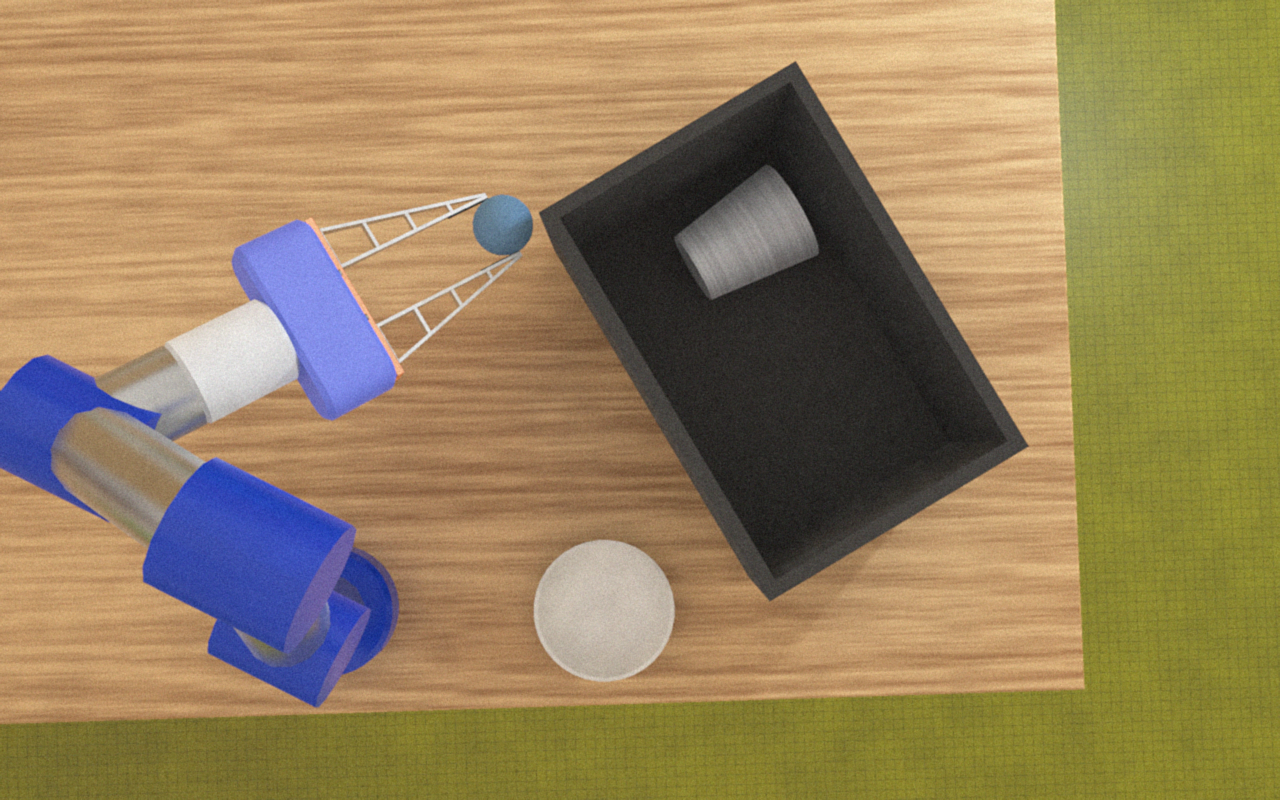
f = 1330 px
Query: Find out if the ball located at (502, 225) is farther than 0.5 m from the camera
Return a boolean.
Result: true
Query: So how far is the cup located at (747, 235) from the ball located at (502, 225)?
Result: approx. 0.184 m
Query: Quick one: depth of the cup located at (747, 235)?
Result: approx. 0.982 m
